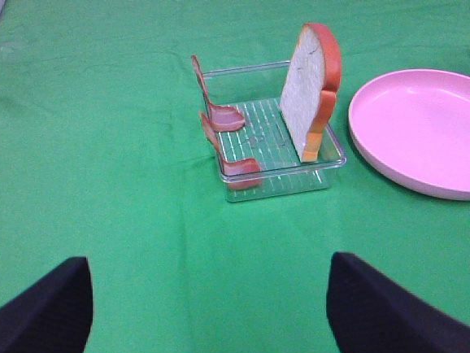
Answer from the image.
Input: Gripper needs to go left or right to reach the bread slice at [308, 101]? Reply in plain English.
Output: Pretty sure it's right.
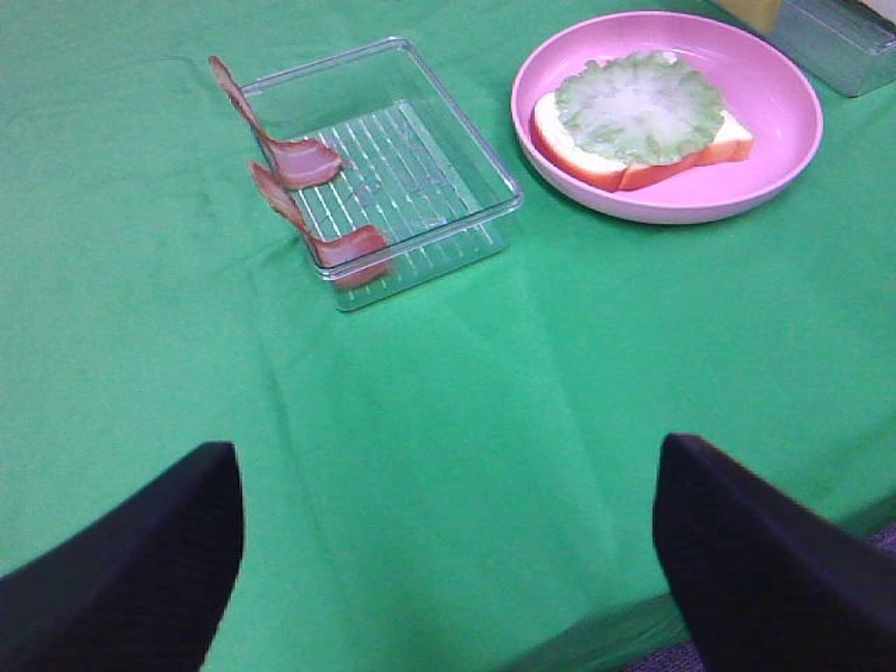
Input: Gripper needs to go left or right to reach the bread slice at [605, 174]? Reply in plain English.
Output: Pretty sure it's right.
